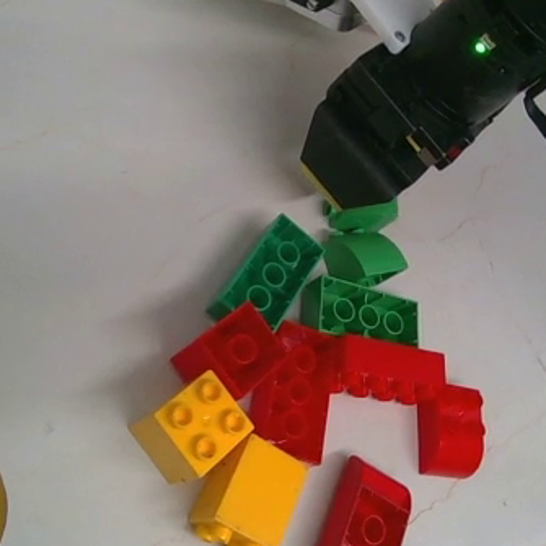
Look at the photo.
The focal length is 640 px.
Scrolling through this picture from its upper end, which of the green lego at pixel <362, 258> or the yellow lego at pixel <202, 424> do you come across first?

the green lego

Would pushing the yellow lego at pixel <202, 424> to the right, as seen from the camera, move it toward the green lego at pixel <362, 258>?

yes

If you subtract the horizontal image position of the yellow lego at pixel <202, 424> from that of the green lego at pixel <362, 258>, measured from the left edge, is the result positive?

yes

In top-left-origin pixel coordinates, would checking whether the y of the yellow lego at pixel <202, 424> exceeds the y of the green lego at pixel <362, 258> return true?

yes

